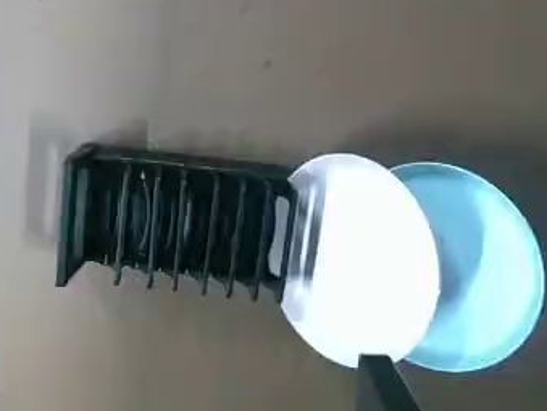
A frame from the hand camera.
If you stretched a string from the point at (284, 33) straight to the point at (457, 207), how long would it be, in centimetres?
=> 22.3
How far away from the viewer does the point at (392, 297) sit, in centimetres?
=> 54.7
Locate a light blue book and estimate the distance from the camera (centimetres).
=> No light blue book in view.
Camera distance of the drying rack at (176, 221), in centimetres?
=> 59.3
